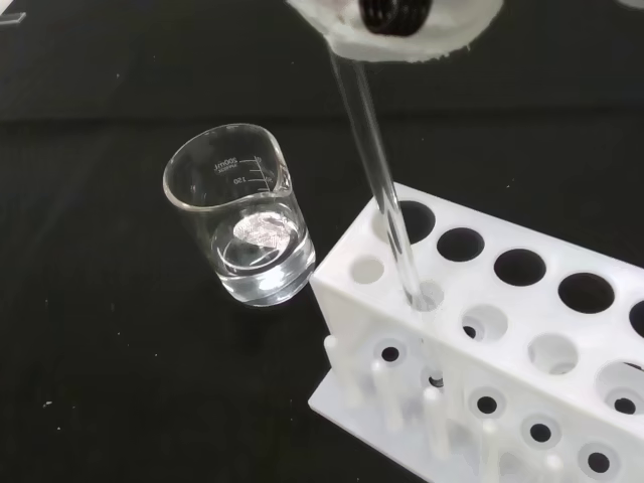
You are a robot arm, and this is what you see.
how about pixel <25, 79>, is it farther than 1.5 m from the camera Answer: no
